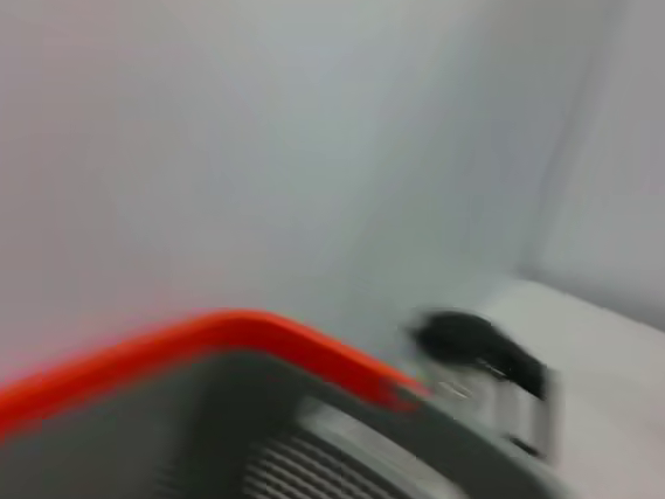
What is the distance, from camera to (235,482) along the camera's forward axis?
468 mm

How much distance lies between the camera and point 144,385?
1.314 feet

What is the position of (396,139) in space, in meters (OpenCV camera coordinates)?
(0.049, -0.084, 0.545)

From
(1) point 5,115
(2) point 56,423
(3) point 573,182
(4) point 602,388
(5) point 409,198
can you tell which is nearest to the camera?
(1) point 5,115

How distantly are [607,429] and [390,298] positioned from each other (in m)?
0.237

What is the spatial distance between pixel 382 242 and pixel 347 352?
0.206 m

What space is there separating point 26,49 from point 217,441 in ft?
0.868

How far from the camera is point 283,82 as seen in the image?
413 mm

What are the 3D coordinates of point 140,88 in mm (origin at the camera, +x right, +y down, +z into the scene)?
(-90, -76, 338)

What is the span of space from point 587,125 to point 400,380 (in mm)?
572

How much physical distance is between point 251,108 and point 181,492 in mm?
247

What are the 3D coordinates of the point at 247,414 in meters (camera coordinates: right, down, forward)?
(-0.053, 0.103, 0.446)

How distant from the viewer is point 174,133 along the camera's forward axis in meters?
0.366

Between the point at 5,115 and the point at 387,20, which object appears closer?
the point at 5,115

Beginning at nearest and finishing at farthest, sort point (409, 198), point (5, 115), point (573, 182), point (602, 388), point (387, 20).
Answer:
1. point (5, 115)
2. point (387, 20)
3. point (409, 198)
4. point (602, 388)
5. point (573, 182)

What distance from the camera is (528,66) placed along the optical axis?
2.225ft

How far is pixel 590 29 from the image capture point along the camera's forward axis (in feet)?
2.516

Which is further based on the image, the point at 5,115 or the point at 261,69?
the point at 261,69

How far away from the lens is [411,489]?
0.402 metres

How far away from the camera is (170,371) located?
0.411m

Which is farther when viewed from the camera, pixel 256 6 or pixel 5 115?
pixel 256 6

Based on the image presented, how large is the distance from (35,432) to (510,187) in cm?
56.5

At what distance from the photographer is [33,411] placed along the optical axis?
35.5 cm
